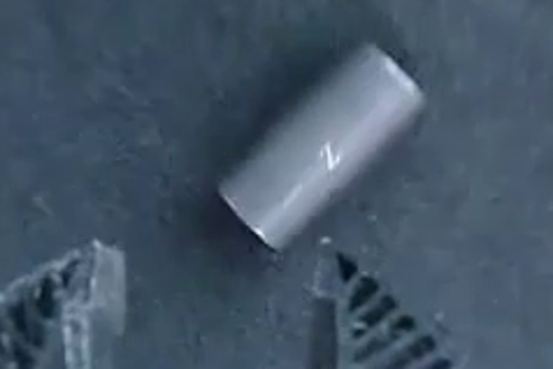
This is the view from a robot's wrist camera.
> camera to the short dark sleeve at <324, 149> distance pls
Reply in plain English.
The camera is separated from the short dark sleeve at <324, 149> by 17.7 centimetres.
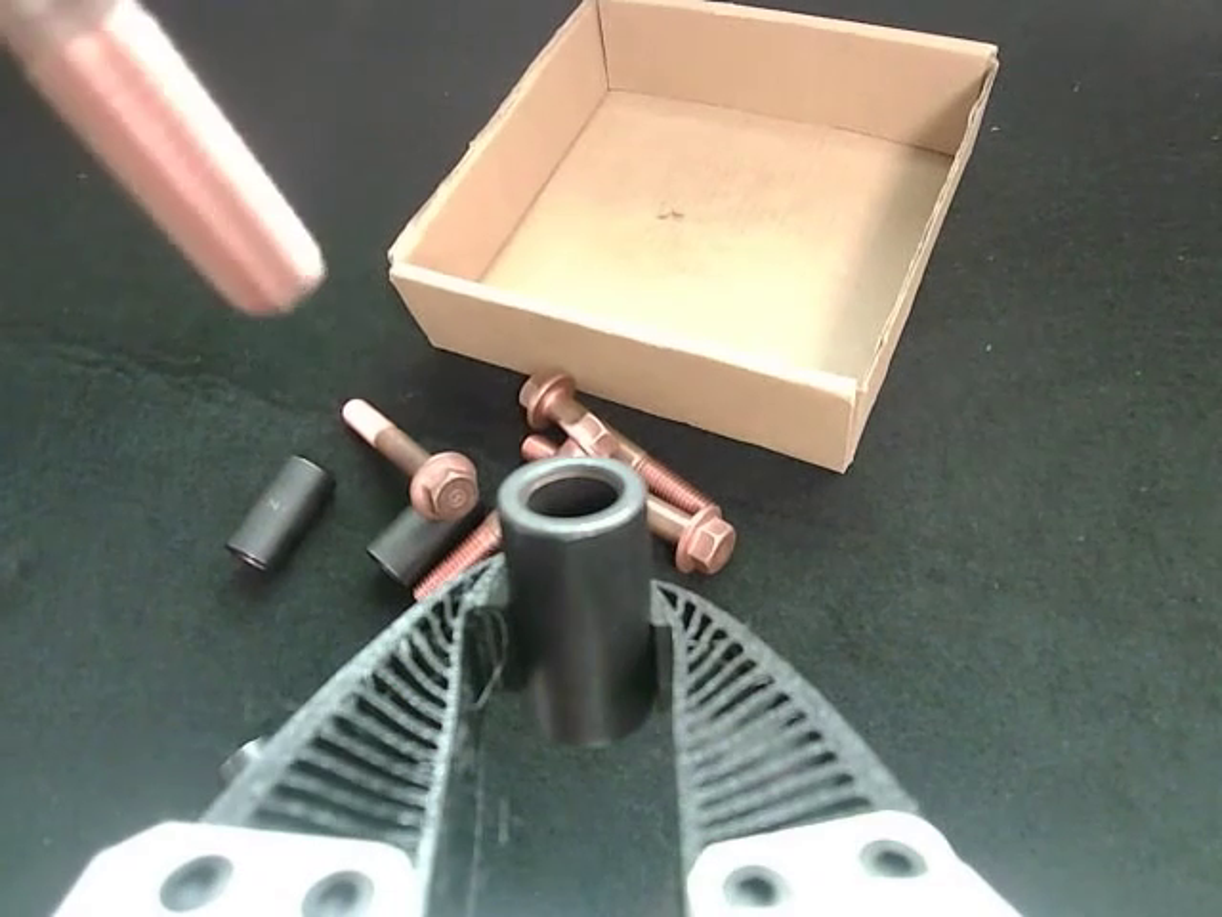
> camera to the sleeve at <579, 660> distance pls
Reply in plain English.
The camera is separated from the sleeve at <579, 660> by 11.8 centimetres.
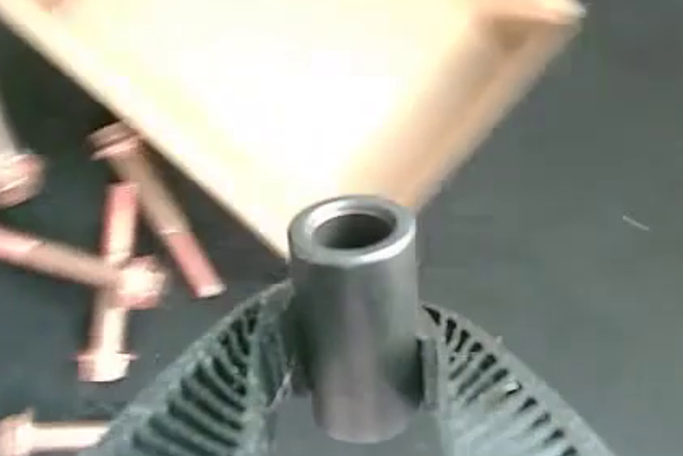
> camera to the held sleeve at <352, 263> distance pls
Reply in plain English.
The camera is separated from the held sleeve at <352, 263> by 10.8 centimetres.
